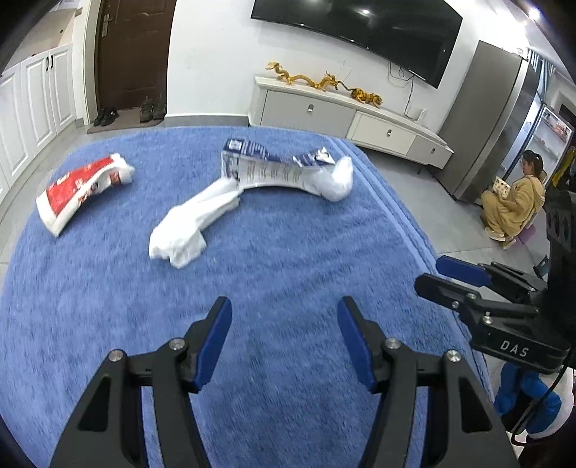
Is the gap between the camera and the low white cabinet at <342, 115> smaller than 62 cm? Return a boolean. False
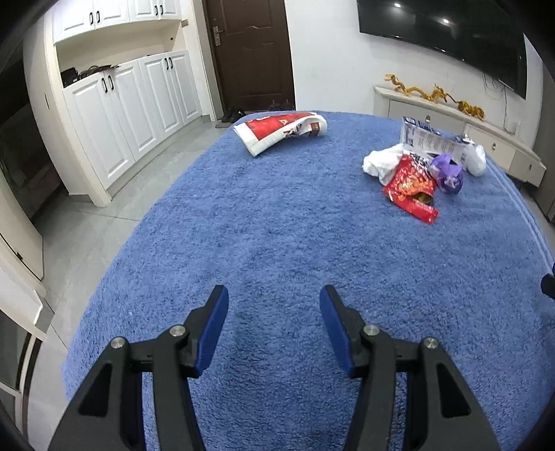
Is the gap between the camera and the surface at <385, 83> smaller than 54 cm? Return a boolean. False
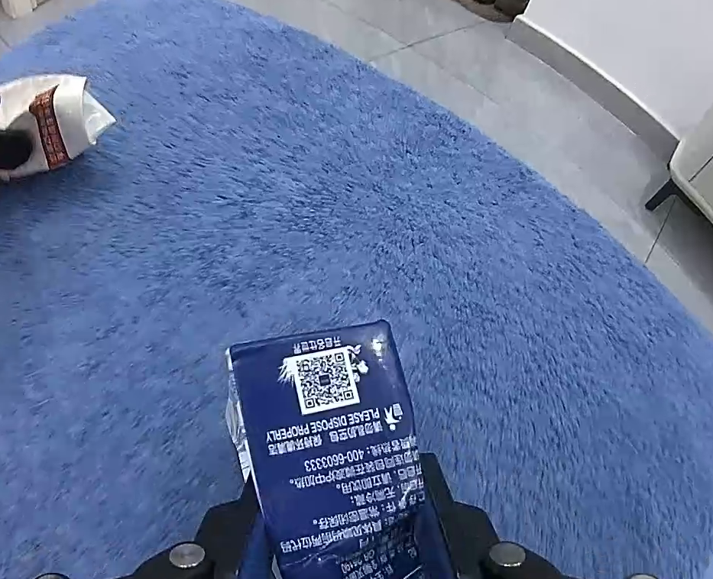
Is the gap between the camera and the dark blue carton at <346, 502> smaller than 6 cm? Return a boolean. False
